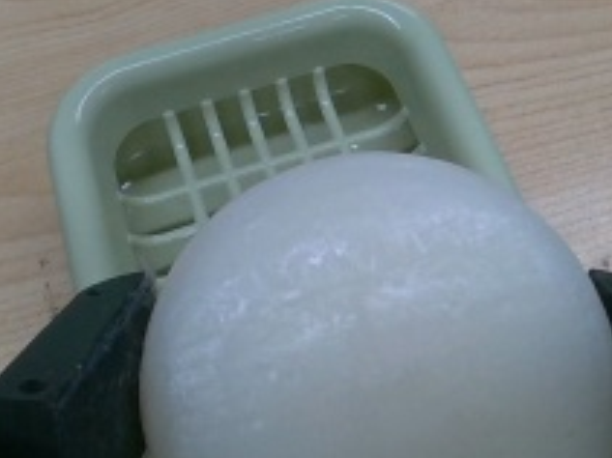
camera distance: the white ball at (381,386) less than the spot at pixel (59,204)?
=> yep
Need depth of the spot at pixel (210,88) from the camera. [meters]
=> The spot at pixel (210,88) has a depth from the camera of 0.140 meters.
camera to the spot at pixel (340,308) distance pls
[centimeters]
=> The range from the camera to the spot at pixel (340,308) is 7.3 centimeters.
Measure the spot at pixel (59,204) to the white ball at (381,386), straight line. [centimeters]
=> A string stretched from the spot at pixel (59,204) to the white ball at (381,386) would measure 8.1 centimeters.
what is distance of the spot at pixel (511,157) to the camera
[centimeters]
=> The spot at pixel (511,157) sits 16.0 centimeters from the camera.
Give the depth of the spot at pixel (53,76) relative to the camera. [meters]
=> From where the picture was taken, the spot at pixel (53,76) is about 0.171 meters away.
